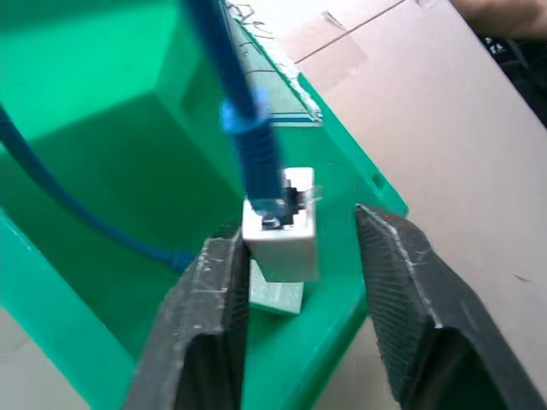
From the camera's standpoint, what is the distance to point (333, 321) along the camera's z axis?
143mm

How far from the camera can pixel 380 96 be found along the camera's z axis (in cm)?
31.0

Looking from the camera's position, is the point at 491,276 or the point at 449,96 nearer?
the point at 491,276

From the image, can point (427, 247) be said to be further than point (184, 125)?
No

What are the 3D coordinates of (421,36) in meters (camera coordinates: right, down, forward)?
(0.178, -0.204, 0.401)

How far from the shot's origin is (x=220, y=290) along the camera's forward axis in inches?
2.55

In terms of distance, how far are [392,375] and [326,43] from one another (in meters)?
0.294

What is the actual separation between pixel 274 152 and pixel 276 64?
0.093 m

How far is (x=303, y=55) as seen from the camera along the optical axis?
27.8 cm

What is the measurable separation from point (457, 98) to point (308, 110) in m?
0.314

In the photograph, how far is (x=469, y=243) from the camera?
0.292m

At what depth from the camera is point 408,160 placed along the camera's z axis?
0.295m

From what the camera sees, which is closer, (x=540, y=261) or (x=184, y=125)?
(x=184, y=125)

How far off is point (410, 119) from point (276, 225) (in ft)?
0.923

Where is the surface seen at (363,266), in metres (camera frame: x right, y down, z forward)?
(0.025, 0.017, 0.094)

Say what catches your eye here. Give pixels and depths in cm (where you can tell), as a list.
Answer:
- white coupler (281, 234): 8.6 cm
- blue cable (252, 144)

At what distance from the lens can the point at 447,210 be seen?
29.3 centimetres

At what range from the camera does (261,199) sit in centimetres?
8.3
